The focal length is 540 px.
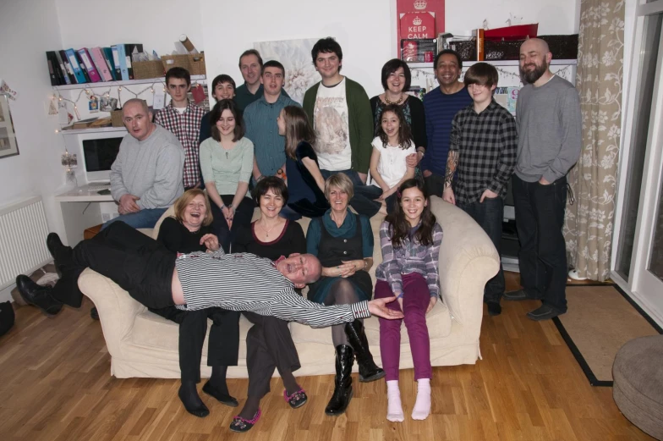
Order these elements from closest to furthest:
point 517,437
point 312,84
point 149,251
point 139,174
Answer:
point 517,437 < point 149,251 < point 139,174 < point 312,84

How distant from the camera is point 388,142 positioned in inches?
149

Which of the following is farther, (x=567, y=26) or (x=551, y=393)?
(x=567, y=26)

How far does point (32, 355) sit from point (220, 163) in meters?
1.77

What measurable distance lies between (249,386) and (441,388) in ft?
3.44

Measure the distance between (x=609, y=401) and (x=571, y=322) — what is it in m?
0.88

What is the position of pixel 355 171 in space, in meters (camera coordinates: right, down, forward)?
(0.18, -0.36, 3.95)

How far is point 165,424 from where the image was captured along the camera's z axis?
2.79 meters

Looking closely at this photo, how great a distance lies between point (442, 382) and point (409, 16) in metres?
3.01

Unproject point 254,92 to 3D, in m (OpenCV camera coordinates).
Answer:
(-0.61, -1.01, 4.29)

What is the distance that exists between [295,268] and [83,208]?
3322mm

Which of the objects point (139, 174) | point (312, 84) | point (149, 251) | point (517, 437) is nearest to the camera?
point (517, 437)

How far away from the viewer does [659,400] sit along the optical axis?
7.68 feet

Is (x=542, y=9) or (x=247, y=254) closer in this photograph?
(x=247, y=254)

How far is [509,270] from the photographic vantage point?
4.51 metres

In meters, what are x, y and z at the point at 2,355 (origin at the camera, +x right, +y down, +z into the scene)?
(-2.18, 0.89, 3.57)

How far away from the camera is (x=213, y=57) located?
458 centimetres

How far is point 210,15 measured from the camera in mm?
4496

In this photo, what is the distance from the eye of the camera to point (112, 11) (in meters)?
5.13

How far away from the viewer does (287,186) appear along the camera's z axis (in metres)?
3.76

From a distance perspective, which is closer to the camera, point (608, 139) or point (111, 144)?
point (608, 139)

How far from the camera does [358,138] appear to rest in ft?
12.9

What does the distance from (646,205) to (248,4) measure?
343 centimetres
